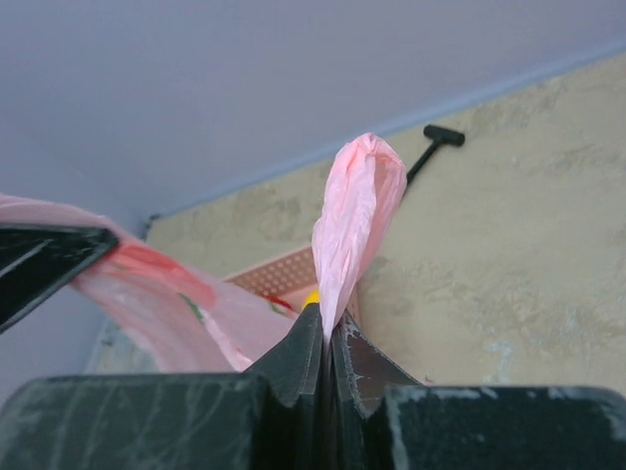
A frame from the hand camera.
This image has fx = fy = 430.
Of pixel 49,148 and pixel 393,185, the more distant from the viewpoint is pixel 49,148.
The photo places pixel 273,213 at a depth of 33 inches.
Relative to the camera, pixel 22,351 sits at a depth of 32 inches.
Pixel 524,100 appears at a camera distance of 26 inches.
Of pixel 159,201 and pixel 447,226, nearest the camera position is pixel 447,226.
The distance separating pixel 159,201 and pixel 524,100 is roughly 32 inches.
